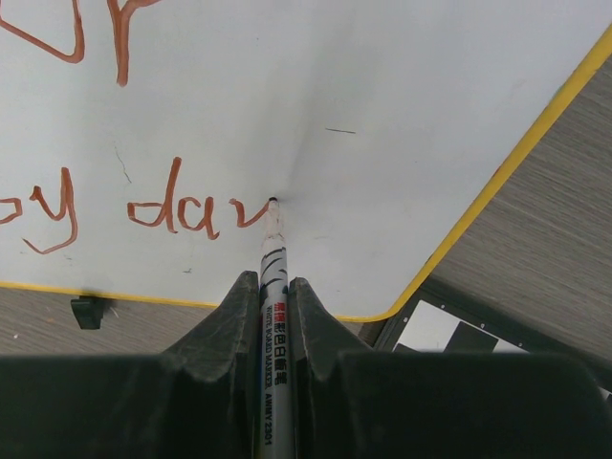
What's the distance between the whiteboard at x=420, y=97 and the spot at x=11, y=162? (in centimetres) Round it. About 17 centimetres.
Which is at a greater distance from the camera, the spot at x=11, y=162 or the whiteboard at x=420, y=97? The spot at x=11, y=162.
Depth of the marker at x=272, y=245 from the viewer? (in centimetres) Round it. About 15 centimetres.
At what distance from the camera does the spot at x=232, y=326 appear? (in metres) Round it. About 0.09 metres.
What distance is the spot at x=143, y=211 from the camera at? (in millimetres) About 197 millimetres.
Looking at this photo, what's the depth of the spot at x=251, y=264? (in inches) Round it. About 9 inches.
